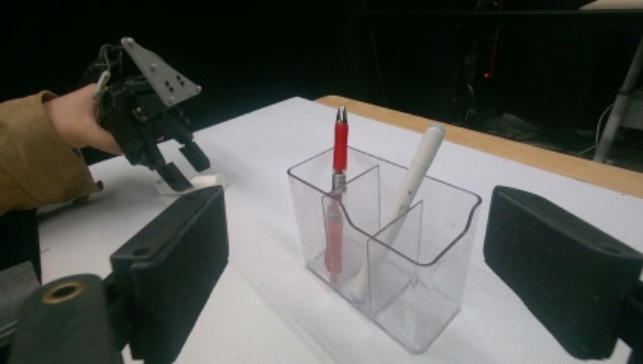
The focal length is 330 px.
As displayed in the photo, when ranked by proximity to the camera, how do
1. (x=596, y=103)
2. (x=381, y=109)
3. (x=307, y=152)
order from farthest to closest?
1. (x=596, y=103)
2. (x=381, y=109)
3. (x=307, y=152)

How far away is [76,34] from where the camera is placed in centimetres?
79.7

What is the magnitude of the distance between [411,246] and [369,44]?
162.2 centimetres

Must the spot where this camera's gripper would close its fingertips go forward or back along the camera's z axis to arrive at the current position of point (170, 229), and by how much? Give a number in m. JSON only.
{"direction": "back", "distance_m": 0.040}

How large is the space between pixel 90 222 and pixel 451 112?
166.2 centimetres

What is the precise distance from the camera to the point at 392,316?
222mm

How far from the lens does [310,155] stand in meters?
0.502

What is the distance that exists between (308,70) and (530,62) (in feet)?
3.942

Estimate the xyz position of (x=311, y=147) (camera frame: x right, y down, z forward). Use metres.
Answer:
(-0.016, -0.054, 0.525)

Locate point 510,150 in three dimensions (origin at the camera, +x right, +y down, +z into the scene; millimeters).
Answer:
(281, -46, 489)

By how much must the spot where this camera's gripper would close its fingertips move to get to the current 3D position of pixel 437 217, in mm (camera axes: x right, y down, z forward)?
(74, 19, 123)

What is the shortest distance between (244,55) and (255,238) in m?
1.005

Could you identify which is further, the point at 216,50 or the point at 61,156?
the point at 216,50

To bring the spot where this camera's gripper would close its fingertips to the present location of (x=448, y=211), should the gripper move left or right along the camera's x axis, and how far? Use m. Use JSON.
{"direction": "right", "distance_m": 0.078}

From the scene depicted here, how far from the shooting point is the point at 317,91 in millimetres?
1516

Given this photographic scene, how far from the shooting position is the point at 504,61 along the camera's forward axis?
1.918 m

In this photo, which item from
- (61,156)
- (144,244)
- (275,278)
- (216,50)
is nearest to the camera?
(144,244)

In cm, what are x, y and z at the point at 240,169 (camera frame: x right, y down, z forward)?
(-11.9, -1.9, 48.4)

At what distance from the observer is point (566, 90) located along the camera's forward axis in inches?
61.07

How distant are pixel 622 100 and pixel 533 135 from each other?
61.8cm

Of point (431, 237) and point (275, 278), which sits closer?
point (431, 237)

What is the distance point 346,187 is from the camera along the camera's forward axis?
0.243 m

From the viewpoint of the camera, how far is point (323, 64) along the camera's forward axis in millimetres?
1505

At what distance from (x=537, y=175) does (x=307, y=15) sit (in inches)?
48.37

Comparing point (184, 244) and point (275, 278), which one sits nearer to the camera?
point (184, 244)

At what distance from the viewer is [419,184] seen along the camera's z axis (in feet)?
0.778

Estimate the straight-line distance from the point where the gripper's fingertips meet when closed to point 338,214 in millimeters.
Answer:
107
